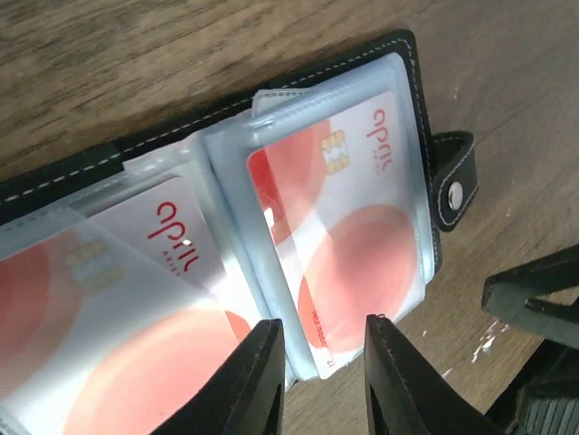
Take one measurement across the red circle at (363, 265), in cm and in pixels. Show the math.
Actual span ≈ 5.3 cm
Opposite edges: (327, 346), (390, 205)
Span in the image = √((390 - 327)² + (346 - 205)²) = 154 px
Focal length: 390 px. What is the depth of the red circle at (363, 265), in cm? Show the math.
Depth = focal length × actual span / span in the image = 390 × 5.3 / 154 = 13.4 cm
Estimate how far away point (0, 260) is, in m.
0.075
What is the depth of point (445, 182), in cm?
12.6
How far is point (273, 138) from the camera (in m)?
0.101
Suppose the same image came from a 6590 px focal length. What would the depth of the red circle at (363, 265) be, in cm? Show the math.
Depth = focal length × actual span / span in the image = 6590 × 5.3 / 154 = 226.8 cm
